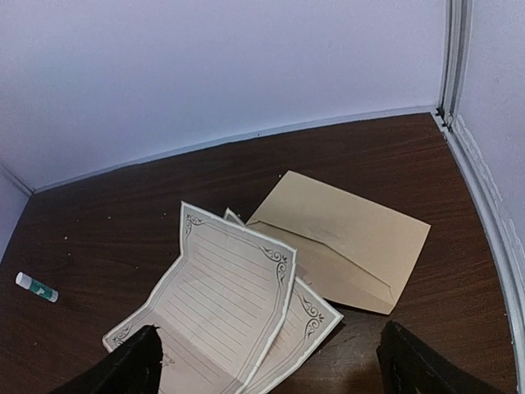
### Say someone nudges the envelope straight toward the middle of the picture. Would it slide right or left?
left

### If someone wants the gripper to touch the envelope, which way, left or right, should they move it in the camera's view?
right

